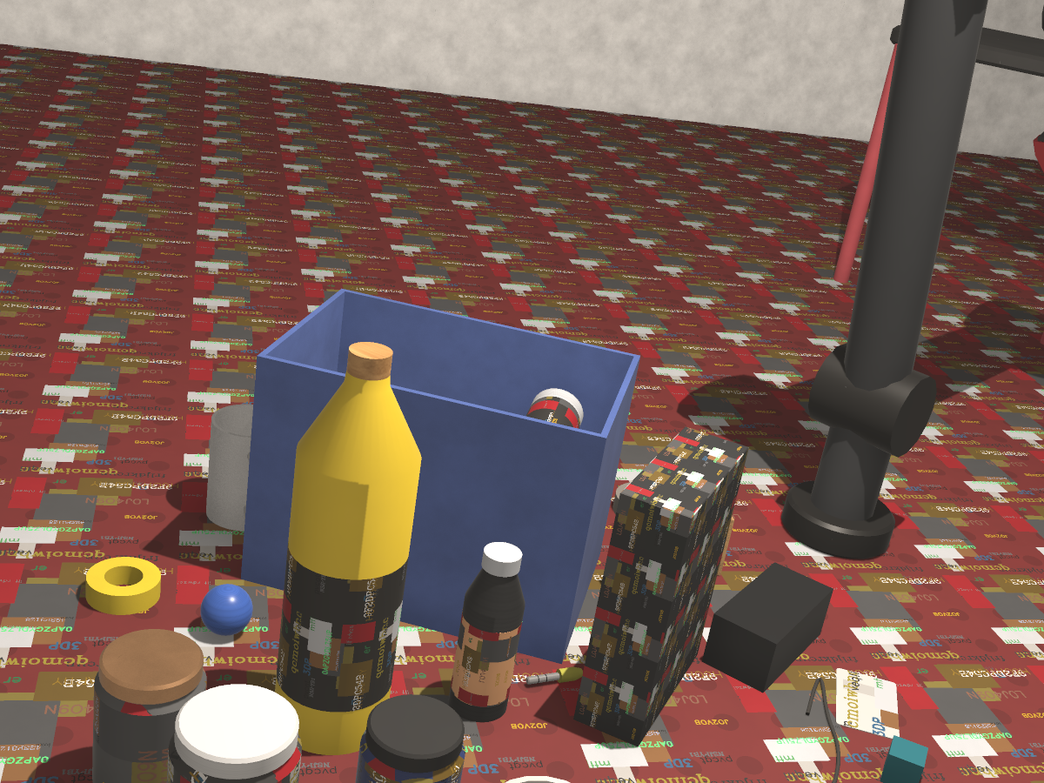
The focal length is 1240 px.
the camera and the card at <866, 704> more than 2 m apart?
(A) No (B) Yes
A
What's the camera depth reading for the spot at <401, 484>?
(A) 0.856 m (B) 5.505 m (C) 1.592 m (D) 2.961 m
A
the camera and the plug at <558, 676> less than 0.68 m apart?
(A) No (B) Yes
A
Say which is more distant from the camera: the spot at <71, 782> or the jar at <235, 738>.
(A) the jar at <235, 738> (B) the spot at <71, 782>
B
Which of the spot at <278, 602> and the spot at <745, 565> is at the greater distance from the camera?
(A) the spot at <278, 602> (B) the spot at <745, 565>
B
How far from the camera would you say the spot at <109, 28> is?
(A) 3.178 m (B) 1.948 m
A
